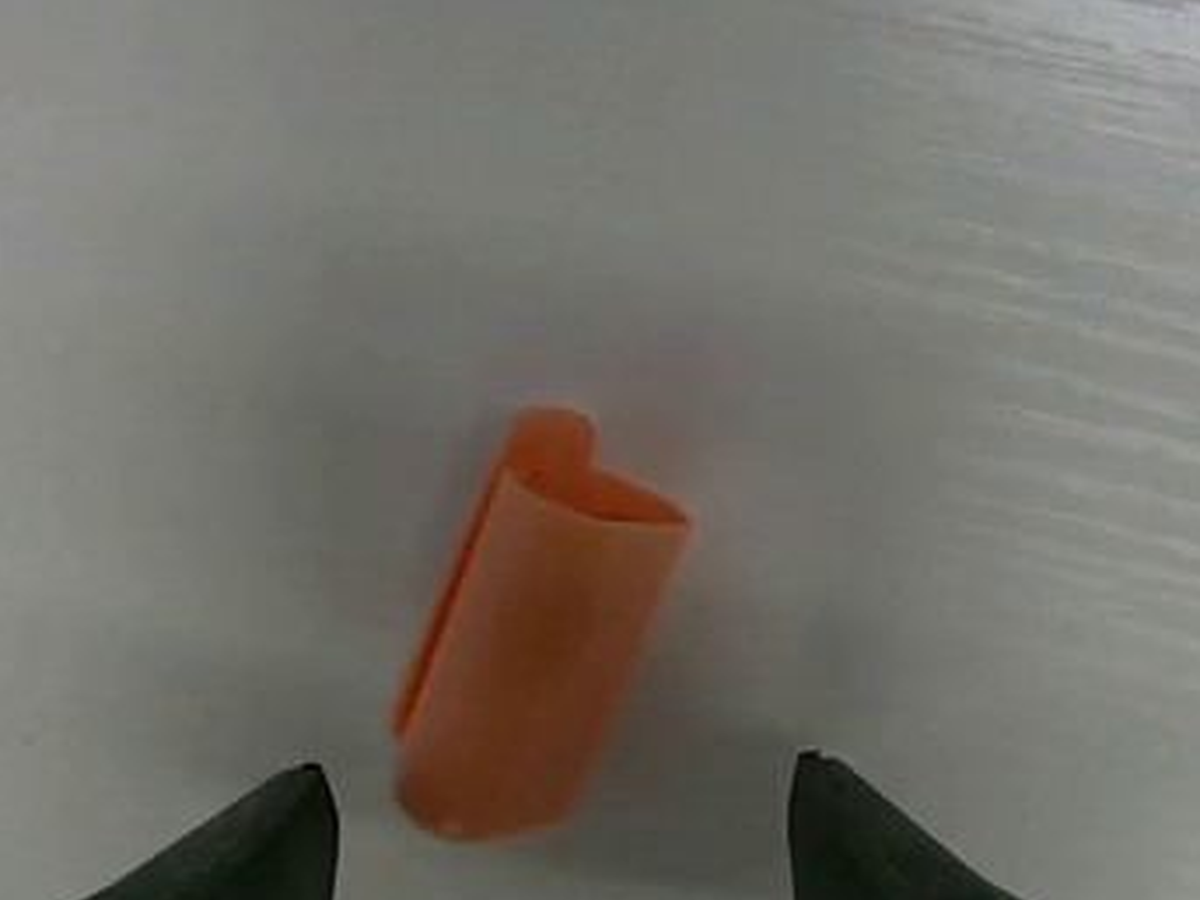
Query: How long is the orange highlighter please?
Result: 1.7in
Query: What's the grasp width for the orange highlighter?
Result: 0.9in
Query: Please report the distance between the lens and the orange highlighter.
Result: 5.6in
